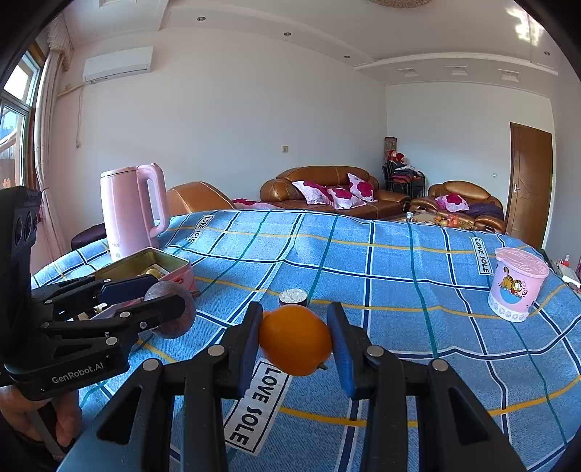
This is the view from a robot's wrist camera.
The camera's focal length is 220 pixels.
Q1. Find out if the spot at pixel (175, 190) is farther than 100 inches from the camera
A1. no

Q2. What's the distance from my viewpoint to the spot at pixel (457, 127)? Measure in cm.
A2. 268.5 centimeters

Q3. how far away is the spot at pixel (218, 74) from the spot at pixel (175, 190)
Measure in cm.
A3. 175.9 centimeters

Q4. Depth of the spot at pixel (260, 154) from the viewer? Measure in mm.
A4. 2546 millimeters

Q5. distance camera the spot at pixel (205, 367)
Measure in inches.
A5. 2.6 inches

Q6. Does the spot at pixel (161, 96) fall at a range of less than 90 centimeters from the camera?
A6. no

